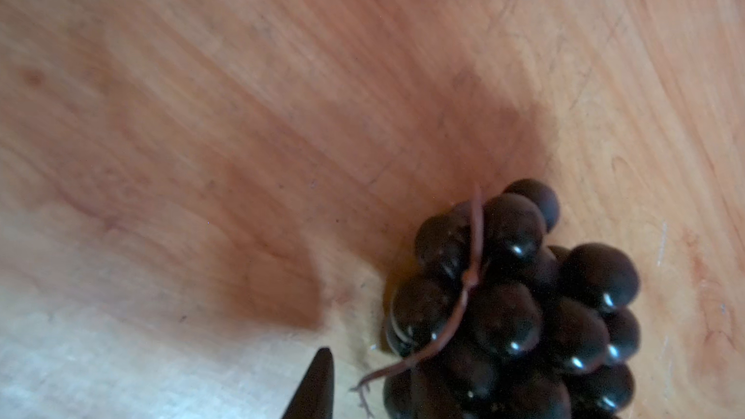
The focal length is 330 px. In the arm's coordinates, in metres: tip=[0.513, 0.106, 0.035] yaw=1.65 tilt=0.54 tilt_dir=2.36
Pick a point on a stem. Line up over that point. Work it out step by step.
Stem: at (476, 240)
Going straight down, the gripper lands at: (347, 335)
Error right in the picture ≈ 0.030 m
Error up in the picture ≈ 0.034 m
Picture right, in the arm's axes = (cos(yaw), sin(yaw)) = (cos(1.65), sin(1.65)) = (-0.079, 0.997)
Picture up, in the arm's axes = (-sin(yaw), cos(yaw)) = (-0.997, -0.079)
Move = error right × picture right + error up × picture up = 0.030 × (-0.079, 0.997) + 0.034 × (-0.997, -0.079) = (-0.036, 0.027) m
Target = tip + move = (0.513, 0.106) + (-0.036, 0.027) = (0.477, 0.133) m
Length of the move = √((-0.036)² + 0.027²) = 0.045 m
Lined up before moving (within 0.02 m)? 0.045 ≥ 0.02, so no
